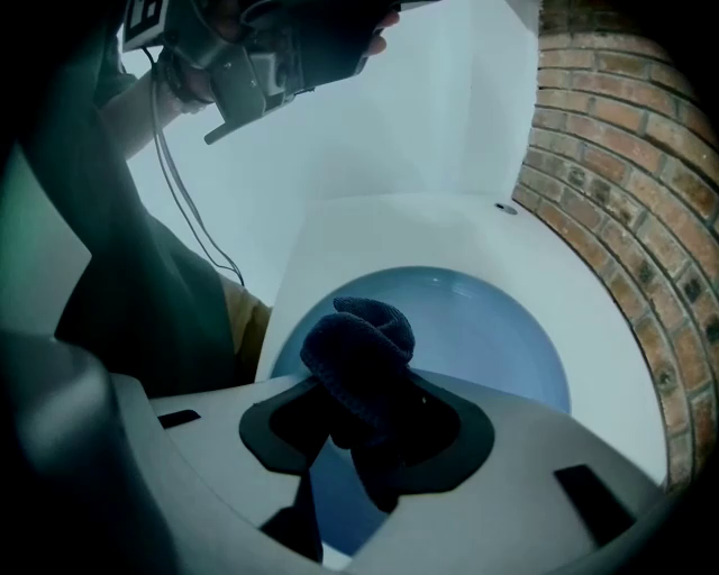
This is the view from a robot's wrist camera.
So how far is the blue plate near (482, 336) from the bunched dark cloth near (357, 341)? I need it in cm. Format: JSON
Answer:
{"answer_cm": 14.3}
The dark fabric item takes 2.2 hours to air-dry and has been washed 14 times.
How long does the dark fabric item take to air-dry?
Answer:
2.2 hours
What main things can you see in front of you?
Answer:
Dark cloth, blue plate, white table, brick wall, person
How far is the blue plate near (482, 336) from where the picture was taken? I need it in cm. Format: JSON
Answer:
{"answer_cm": 14.9}
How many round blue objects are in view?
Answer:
One
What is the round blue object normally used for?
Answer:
It is normally used for serving or holding food.
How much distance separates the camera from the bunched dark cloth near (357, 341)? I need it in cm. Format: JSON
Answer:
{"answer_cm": 8.5}
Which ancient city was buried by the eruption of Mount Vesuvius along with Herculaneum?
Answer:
Pompeii was buried by the eruption along with Herculaneum.
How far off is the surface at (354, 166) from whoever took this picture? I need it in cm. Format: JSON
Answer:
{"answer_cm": 37.3}
